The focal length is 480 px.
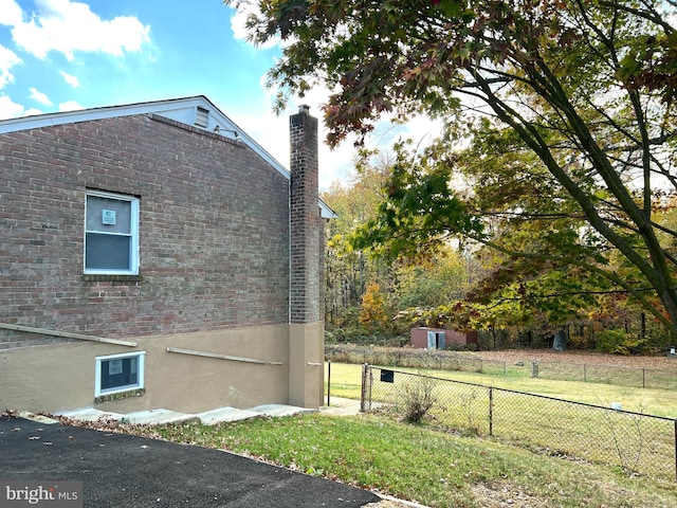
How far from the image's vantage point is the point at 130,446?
216 inches

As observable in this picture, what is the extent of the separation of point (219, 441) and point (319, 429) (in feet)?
7.51

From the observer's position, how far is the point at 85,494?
399cm

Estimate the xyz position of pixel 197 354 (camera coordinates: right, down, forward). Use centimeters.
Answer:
(-286, 203, 969)

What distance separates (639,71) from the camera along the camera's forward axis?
432cm

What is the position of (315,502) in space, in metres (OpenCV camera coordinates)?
(-0.21, 2.25, 4.34)

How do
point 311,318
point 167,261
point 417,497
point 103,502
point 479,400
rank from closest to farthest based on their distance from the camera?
point 103,502
point 417,497
point 167,261
point 311,318
point 479,400

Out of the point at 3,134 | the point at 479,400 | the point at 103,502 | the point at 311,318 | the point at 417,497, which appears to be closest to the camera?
the point at 103,502

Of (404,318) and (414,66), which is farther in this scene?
(404,318)

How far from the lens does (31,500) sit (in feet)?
12.9

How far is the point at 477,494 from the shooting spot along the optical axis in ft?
18.5

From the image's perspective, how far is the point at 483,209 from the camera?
24.2 ft

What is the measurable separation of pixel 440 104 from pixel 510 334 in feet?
131

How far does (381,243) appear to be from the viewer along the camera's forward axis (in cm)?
682

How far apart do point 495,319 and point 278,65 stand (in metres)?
4.81

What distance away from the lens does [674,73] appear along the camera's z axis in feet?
12.5

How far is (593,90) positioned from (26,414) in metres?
9.42

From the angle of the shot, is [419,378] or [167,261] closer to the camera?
[167,261]

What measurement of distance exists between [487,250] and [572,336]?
36213 millimetres

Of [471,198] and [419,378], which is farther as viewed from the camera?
[419,378]

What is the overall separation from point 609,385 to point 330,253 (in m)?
31.1

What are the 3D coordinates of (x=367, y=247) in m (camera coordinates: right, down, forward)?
(0.41, -0.10, 6.77)

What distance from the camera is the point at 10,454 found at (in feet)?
15.9
